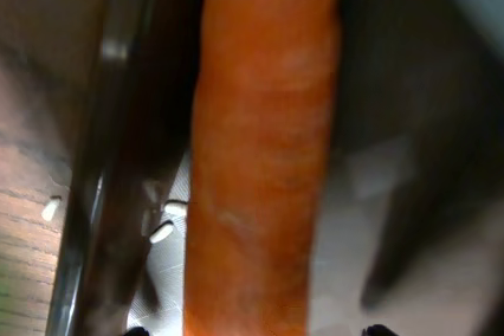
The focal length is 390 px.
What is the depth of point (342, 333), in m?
0.107
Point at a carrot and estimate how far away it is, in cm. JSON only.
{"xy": [266, 84], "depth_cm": 5.3}
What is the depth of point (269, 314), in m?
0.065
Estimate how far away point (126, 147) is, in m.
0.067
